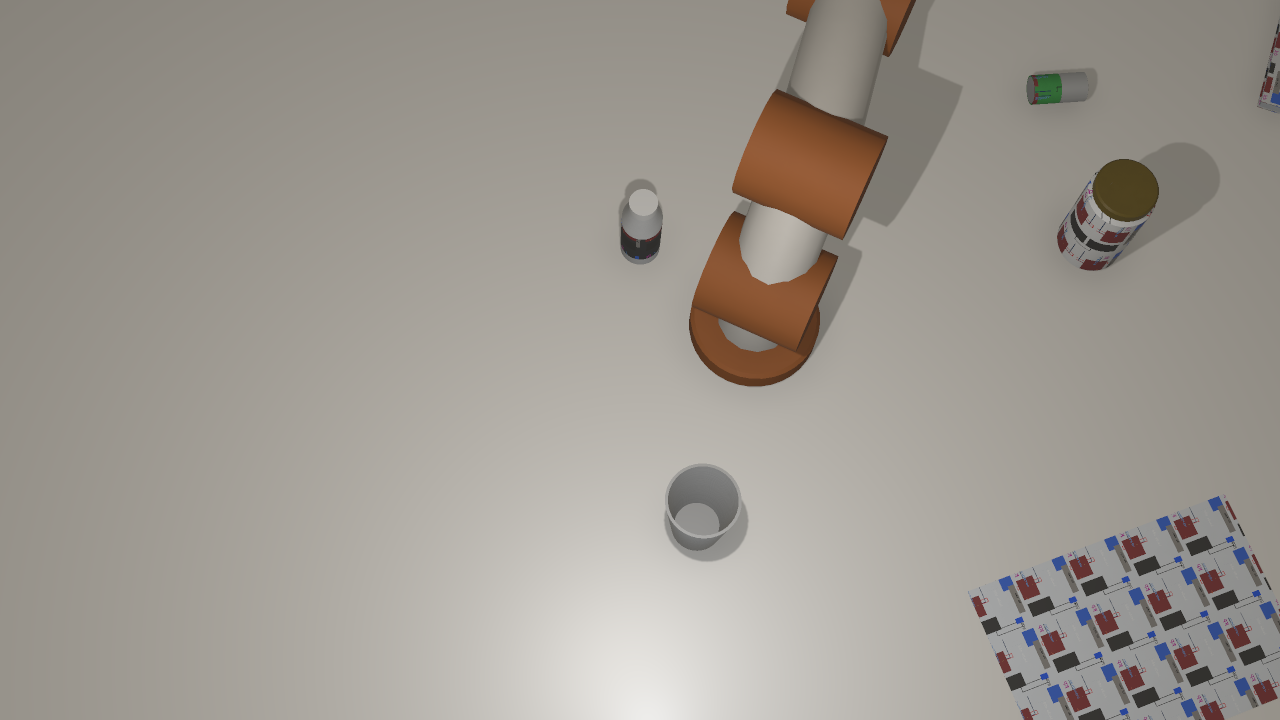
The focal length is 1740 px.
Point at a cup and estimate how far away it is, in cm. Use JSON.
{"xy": [702, 505], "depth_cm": 180.1}
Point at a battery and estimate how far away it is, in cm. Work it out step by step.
Position in the image: (1057, 88)
Opposite edges: (1027, 90), (1087, 86)
Size in the image = √((1087 − 1027)² + (90 − 86)²) = 60 px
Real size ≈ 6.9 cm
Distance from the camera = focal length × real size / size in the image = 1740 × 6.9 / 60 = 200.1 cm
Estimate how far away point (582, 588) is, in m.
1.773
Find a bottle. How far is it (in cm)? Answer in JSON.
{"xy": [641, 227], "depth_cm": 180.1}
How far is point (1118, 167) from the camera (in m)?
1.779
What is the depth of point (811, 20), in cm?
170.6
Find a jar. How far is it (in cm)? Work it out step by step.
Position in the image: (1108, 214)
Opposite edges: (1080, 196), (1136, 233)
Size in the image = √((1136 − 1080)² + (233 − 196)²) = 67 px
Real size ≈ 6.8 cm
Distance from the camera = focal length × real size / size in the image = 1740 × 6.8 / 67 = 176.6 cm
